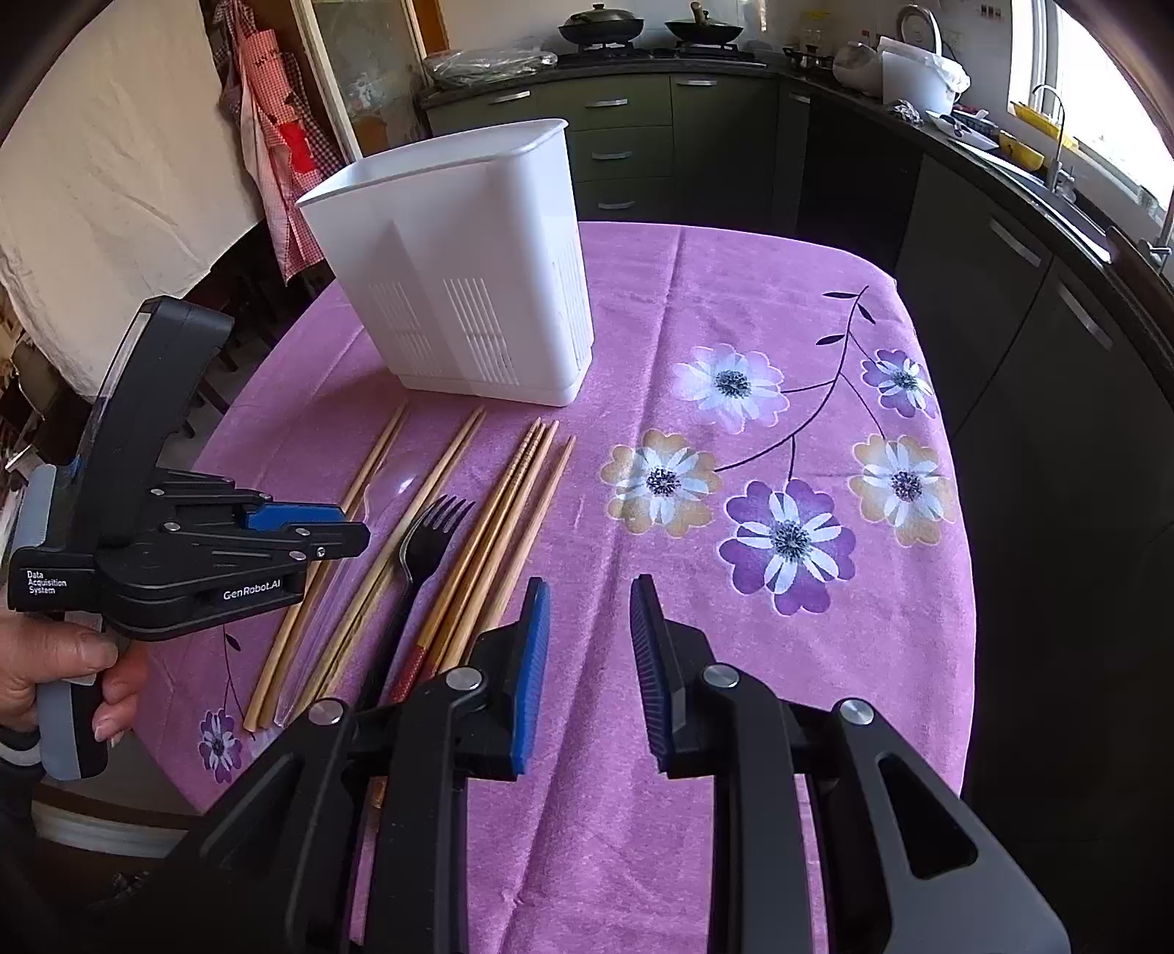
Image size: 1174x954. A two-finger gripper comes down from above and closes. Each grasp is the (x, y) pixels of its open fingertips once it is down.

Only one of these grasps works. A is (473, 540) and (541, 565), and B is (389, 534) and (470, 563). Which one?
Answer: B

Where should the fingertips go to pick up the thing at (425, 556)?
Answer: [[393, 536], [466, 558]]

